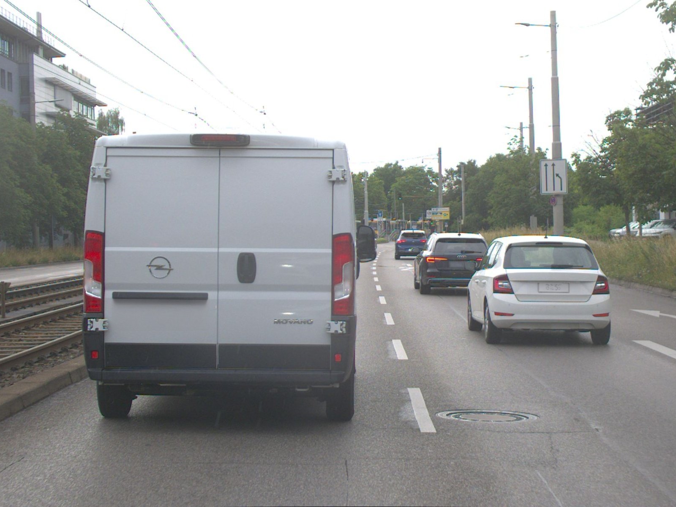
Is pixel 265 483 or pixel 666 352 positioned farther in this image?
pixel 666 352

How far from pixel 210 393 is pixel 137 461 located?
0.66 metres

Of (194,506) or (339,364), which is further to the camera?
(339,364)

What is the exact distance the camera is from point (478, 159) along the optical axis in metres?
67.1

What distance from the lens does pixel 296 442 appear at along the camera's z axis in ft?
34.0

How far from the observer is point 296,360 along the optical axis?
9900 millimetres

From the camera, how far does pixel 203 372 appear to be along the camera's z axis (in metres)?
9.85

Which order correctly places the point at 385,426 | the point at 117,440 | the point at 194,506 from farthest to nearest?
1. the point at 385,426
2. the point at 117,440
3. the point at 194,506

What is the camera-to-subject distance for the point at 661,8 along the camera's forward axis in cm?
3063

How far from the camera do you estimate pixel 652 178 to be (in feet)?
124

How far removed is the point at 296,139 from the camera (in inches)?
392

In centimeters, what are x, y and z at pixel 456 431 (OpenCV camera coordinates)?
(92, 137, 1122)

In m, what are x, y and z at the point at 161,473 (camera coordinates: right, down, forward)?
(-1.12, 1.38, 9.16)

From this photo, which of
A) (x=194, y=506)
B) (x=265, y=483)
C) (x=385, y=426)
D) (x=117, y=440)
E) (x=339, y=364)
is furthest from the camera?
(x=385, y=426)

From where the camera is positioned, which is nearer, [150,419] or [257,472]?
[257,472]

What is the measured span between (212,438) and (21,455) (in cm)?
141

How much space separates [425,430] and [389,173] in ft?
7.37

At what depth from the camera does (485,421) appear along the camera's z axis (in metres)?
12.0

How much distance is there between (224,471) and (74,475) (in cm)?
95

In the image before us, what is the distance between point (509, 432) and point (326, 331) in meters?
2.07

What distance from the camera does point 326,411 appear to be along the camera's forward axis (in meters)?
10.6

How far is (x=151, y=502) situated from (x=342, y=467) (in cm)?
170

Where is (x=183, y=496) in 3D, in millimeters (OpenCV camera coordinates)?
(-891, 1389, 8344)
